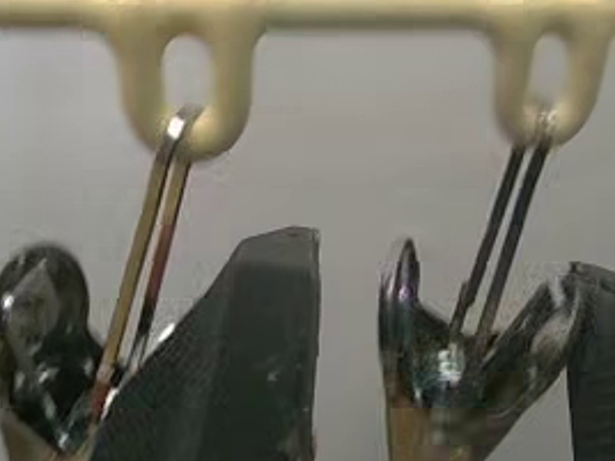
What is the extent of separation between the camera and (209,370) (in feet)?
0.236

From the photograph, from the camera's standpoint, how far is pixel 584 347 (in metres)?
0.096

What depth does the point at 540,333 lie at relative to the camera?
101mm

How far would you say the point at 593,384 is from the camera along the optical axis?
92 millimetres

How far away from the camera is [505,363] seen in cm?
10.6

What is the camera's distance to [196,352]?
7.7 cm

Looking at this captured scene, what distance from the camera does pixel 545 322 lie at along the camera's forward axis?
0.330ft

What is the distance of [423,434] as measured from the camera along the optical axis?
11.9cm
